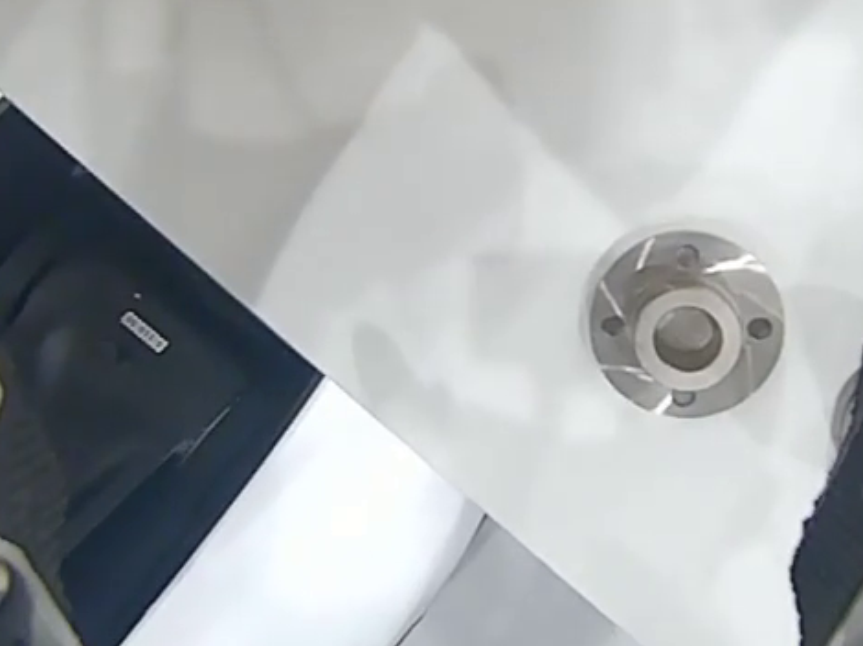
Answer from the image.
For a two-finger grasp, how wide is the disc? Tell me briefly.
=> 60 mm wide.
How far away from the viewer does the disc sit? Tell me briefly.
=> Looks like 252 mm.
